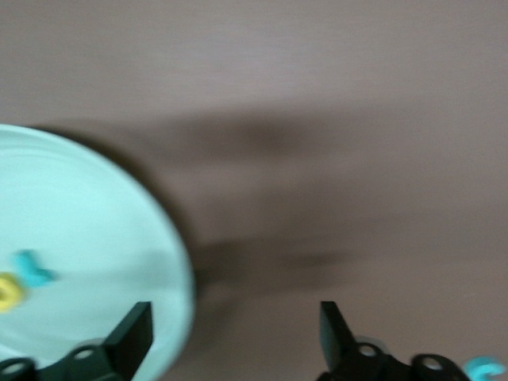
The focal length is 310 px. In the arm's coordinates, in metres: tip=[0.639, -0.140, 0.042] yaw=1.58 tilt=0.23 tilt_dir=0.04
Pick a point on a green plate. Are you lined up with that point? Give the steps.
Green plate: pixel (94, 226)
Going straight down, the gripper lands at: (240, 261)
Error right in the image ≈ -0.094 m
Error up in the image ≈ 0.031 m
Image right, in the arm's axes = (cos(yaw), sin(yaw)) = (cos(1.58), sin(1.58)) = (-0.009, 1.000)
Image up, in the arm's axes = (-sin(yaw), cos(yaw)) = (-1.000, -0.009)
Move = error right × image right + error up × image up = -0.094 × (-0.009, 1.000) + 0.031 × (-1.000, -0.009) = (-0.030, -0.094) m
Target = tip + move = (0.639, -0.140) + (-0.030, -0.094) = (0.609, -0.234) m
Distance to move = √((-0.030)² + (-0.094)²) = 0.099 m
Lined up (within 0.02 m)? 0.099 ≥ 0.02, so no
